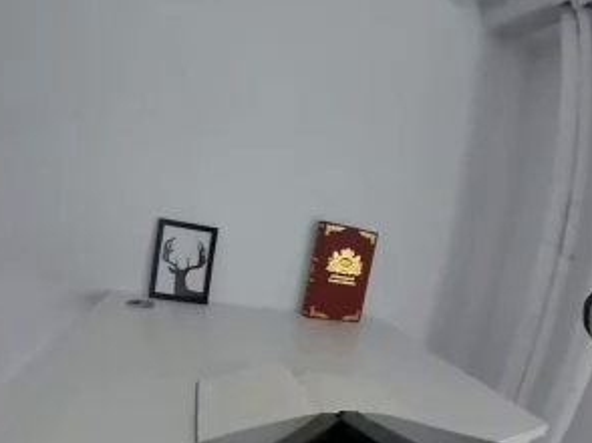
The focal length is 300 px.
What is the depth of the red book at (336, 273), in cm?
89.5
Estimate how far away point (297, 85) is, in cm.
77.4
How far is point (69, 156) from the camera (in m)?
0.593
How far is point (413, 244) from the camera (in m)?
0.983
